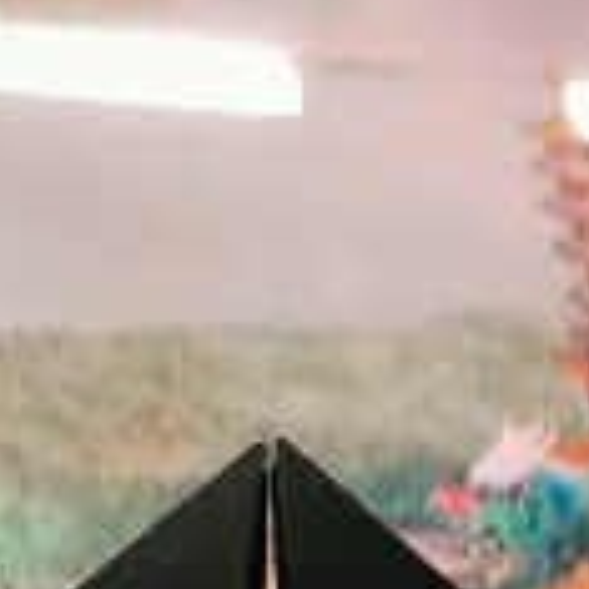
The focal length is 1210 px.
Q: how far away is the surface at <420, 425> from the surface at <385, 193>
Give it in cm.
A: Around 14.1 cm, point to point.
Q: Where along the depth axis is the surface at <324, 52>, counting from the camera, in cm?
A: Maybe 69.8 cm.
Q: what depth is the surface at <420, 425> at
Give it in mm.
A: Around 565 mm.
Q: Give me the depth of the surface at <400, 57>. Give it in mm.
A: Maybe 718 mm.
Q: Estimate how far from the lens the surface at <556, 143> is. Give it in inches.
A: Depth: 28.4 in.
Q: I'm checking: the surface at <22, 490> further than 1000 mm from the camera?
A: No.
